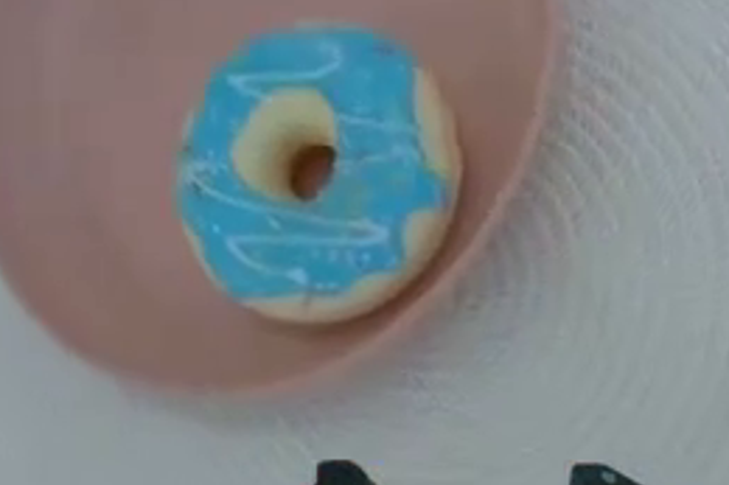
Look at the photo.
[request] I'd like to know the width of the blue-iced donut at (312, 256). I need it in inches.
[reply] That'd be about 3.1 inches.
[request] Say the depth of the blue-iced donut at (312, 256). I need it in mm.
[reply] The camera is 240 millimeters from the blue-iced donut at (312, 256).
